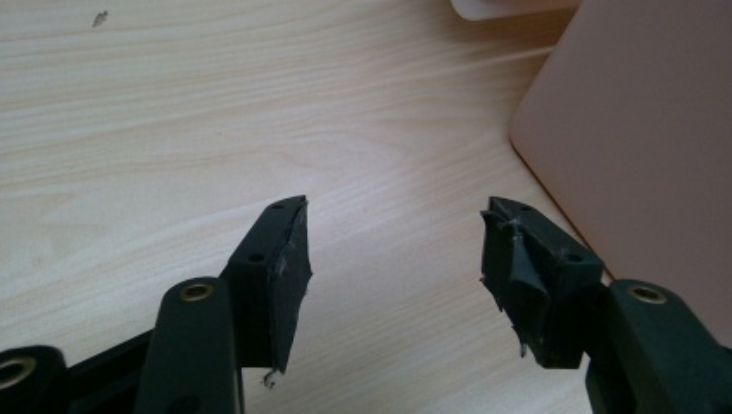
Query: Measure how far the surface at (83, 163) and the box seen at (644, 147) are from each other.
[A] 24 cm
[B] 11 cm
Result: A
Query: For this image, determine the depth of the surface at (328, 178).
[A] 13 cm
[B] 18 cm
Result: B
Query: What depth does the camera see the box seen at (644, 147) at?
[A] 10 cm
[B] 14 cm
Result: B
Query: Which is closer: the surface at (140, 370), the surface at (330, 100)?
[A] the surface at (330, 100)
[B] the surface at (140, 370)
Result: B
Query: Between the surface at (558, 130) and the surface at (510, 278), which is further from where the shot was taken?
[A] the surface at (558, 130)
[B] the surface at (510, 278)
Result: A
